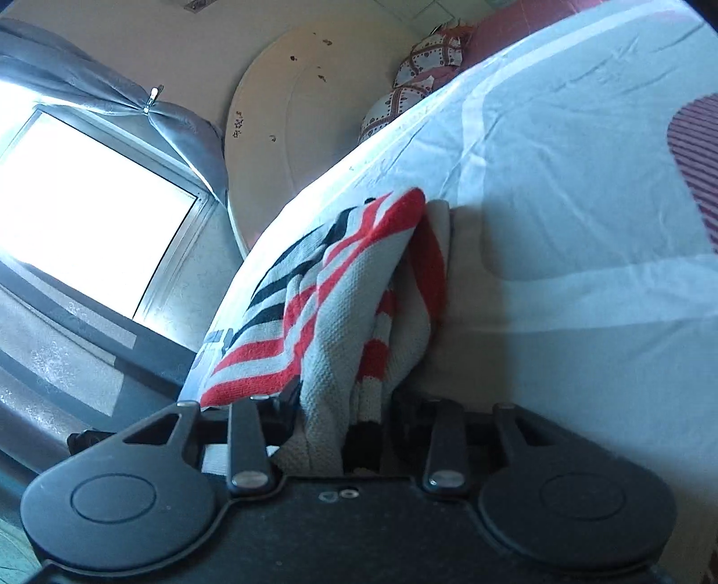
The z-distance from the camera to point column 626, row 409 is 7.9 cm.
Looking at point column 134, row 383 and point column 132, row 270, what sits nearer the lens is point column 134, row 383.
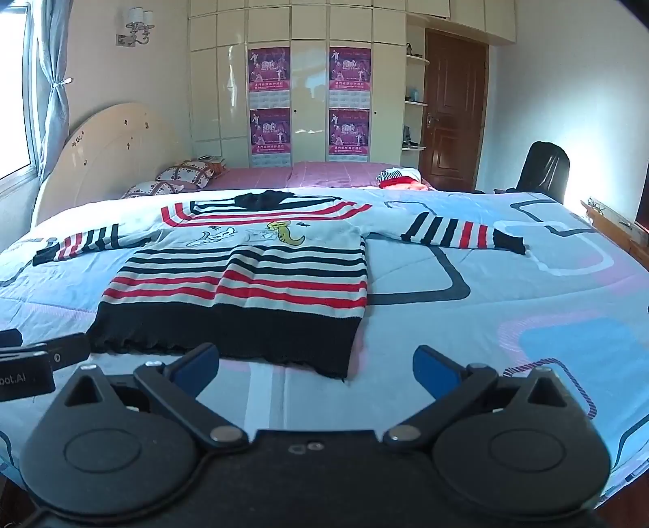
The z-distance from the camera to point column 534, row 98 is 203.5 cm.
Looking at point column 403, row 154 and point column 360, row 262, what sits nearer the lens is point column 360, row 262.
